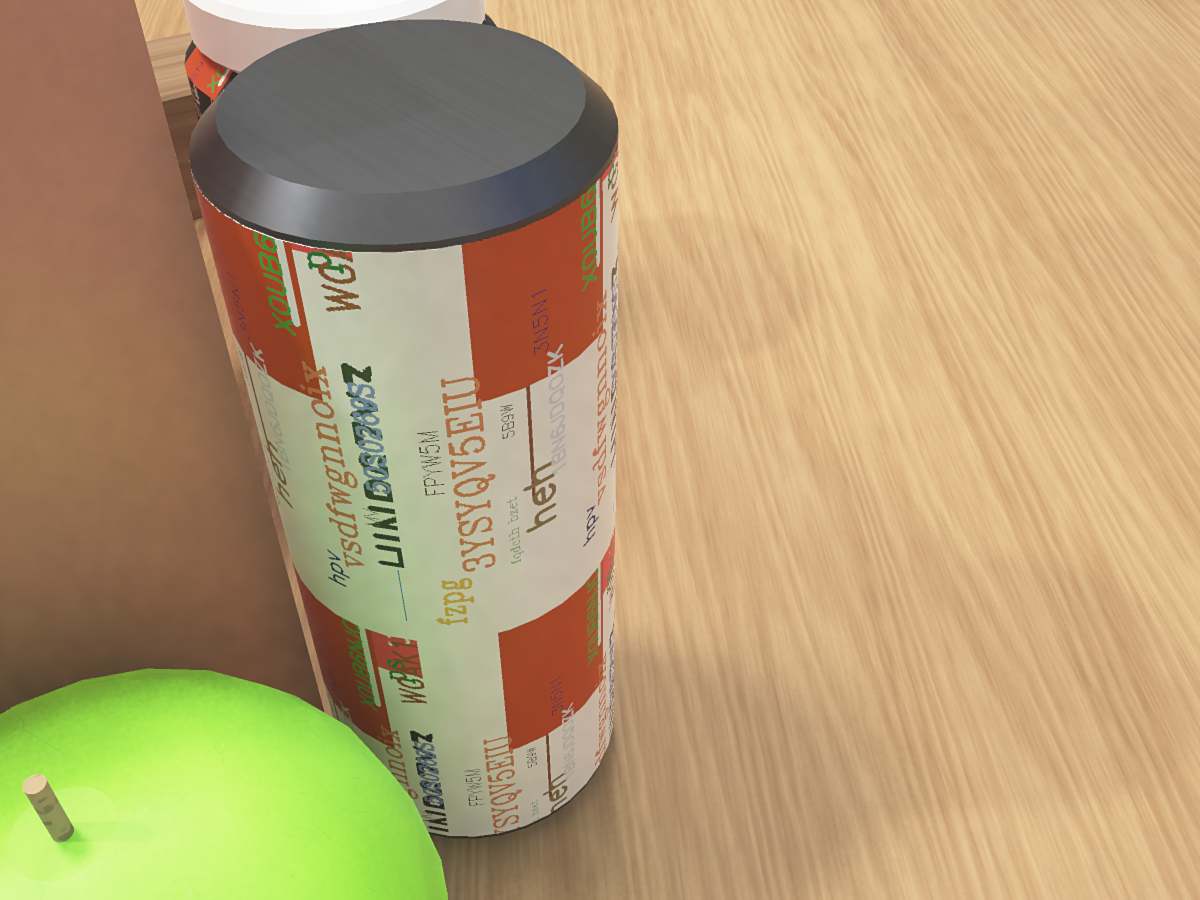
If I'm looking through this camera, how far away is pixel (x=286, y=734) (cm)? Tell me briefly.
The depth is 16.0 centimeters.
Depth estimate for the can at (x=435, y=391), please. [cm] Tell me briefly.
It's roughly 14.8 centimeters from the lens.
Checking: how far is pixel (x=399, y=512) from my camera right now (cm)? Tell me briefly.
The depth is 16.2 centimeters.
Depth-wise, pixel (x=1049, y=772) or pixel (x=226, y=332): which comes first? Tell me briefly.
Pixel (x=1049, y=772) is closer.
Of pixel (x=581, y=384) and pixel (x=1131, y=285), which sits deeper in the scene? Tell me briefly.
pixel (x=1131, y=285)
